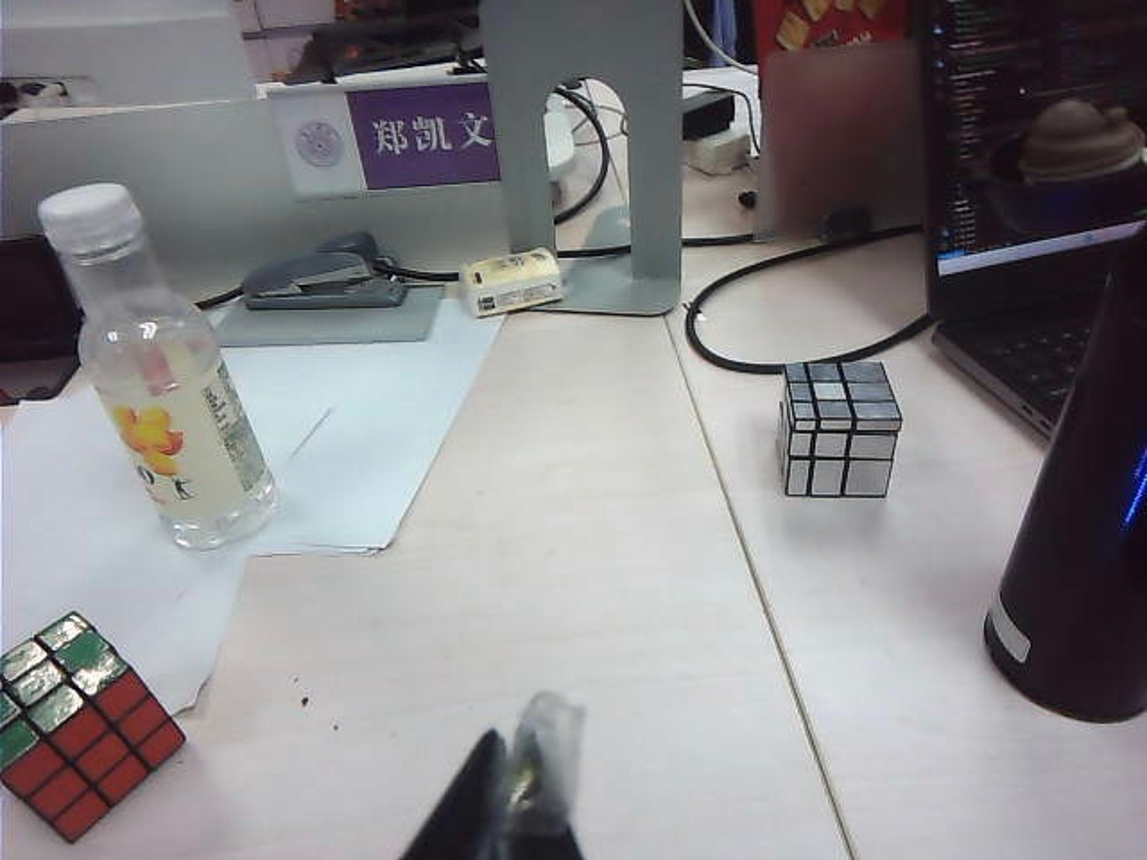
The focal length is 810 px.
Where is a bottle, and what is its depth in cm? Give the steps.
Position in the image: (158, 380)
Edges: (82, 187), (226, 542)
Size in pixels = sqrt((226 - 82)**2 + (542 - 187)**2) = 383 px
Real size ~ 20.3 cm
Distance from the camera = focal length * real size / size in pixels = 810 * 20.3 / 383 = 42.9 cm
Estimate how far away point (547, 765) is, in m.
0.356
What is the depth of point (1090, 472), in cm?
30.9
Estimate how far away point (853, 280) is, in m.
0.686
